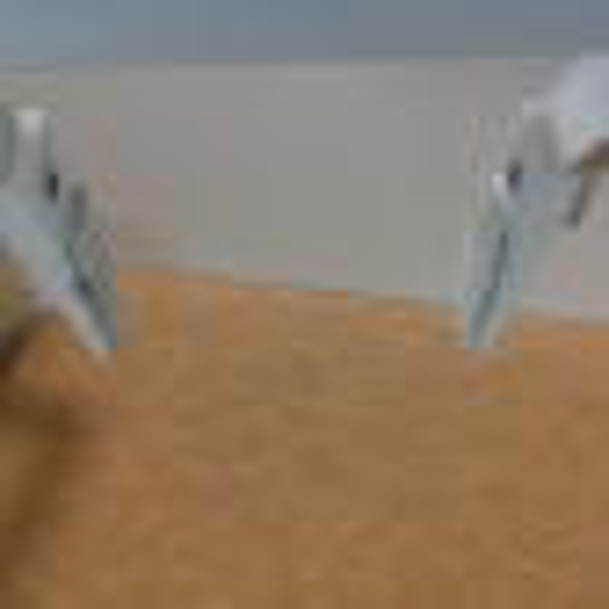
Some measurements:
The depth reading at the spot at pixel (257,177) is 18.9 inches.
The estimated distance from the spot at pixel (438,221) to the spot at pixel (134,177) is 7.9 inches.
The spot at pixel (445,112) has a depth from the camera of 17.0 inches.
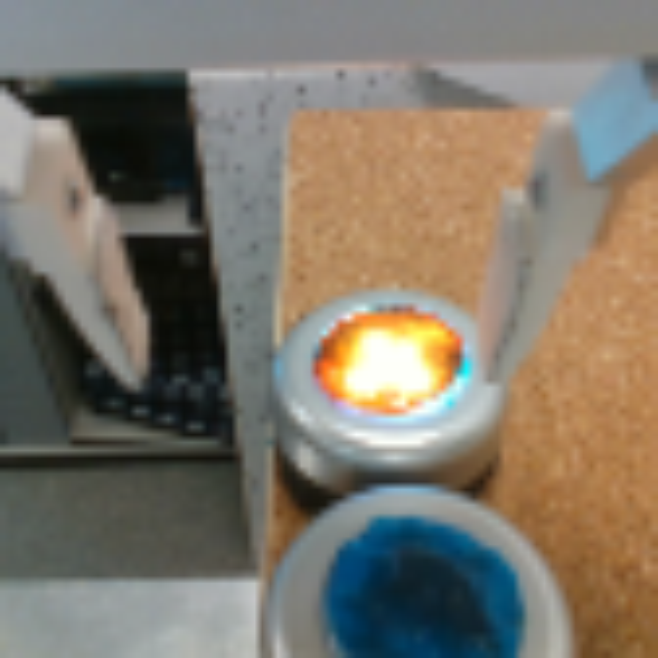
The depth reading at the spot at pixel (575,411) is 10.7 inches.
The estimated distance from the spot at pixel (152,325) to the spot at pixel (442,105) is 45.5 inches.
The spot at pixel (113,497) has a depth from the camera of 72.4 inches.
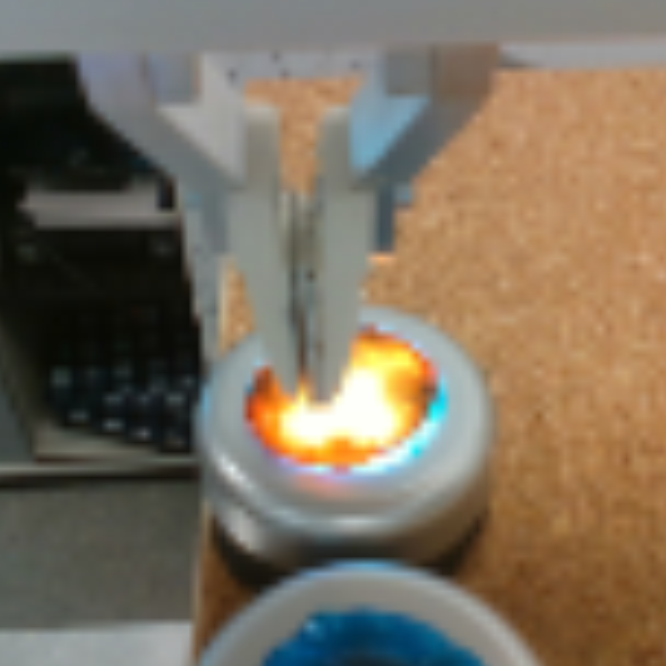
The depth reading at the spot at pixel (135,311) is 79.1 inches.
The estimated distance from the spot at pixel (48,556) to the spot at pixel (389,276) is 64.5 inches.
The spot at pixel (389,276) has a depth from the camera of 11.7 inches.
